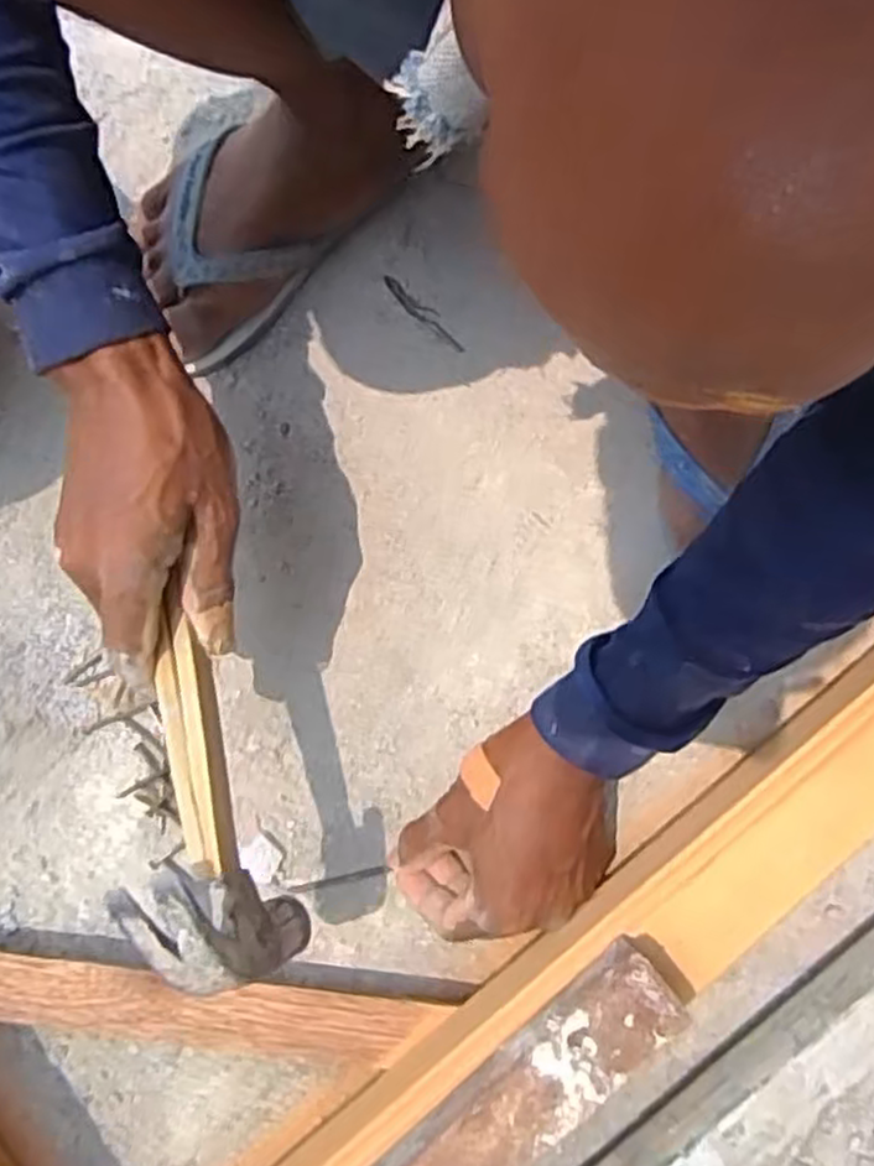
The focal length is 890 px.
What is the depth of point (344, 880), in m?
0.501
